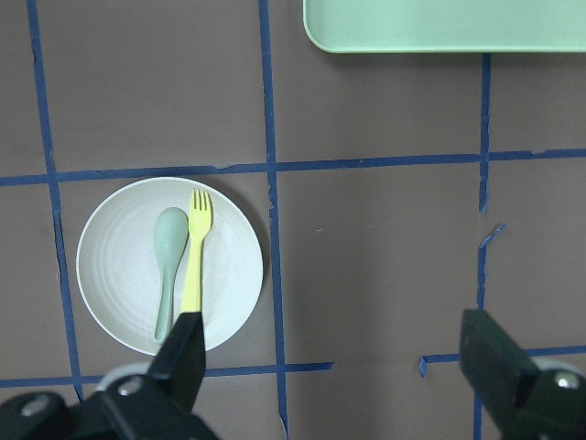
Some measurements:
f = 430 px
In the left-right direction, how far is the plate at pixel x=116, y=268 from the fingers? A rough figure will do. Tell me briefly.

Looks like 222 mm left.

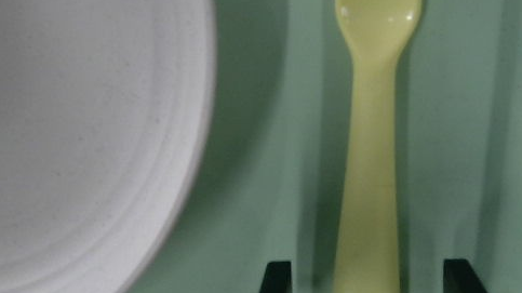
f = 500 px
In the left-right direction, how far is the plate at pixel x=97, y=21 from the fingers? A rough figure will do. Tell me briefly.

Looks like 84 mm left.

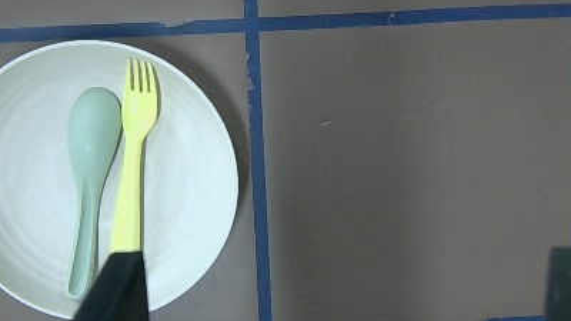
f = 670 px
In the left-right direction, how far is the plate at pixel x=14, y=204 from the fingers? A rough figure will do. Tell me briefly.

Looks like 219 mm left.

